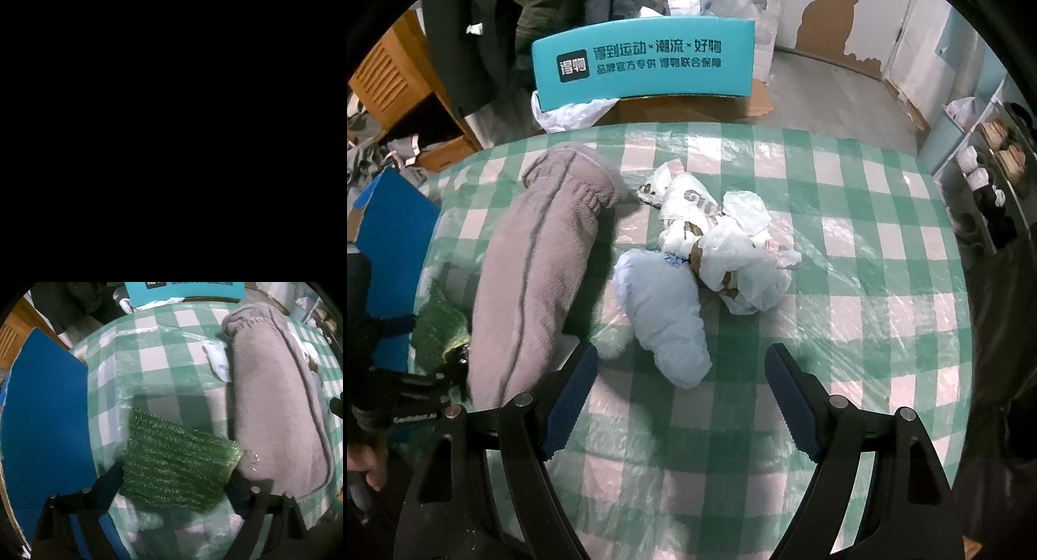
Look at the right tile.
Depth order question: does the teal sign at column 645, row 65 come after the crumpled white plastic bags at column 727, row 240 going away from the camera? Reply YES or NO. YES
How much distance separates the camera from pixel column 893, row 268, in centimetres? Maybe 18.2 centimetres.
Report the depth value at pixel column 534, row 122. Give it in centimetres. Maybe 60.6 centimetres.
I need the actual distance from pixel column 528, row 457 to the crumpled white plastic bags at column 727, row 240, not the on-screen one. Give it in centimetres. Around 14.9 centimetres, point to point.
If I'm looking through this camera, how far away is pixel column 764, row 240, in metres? Looks like 0.172 metres.
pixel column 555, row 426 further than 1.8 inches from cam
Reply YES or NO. YES
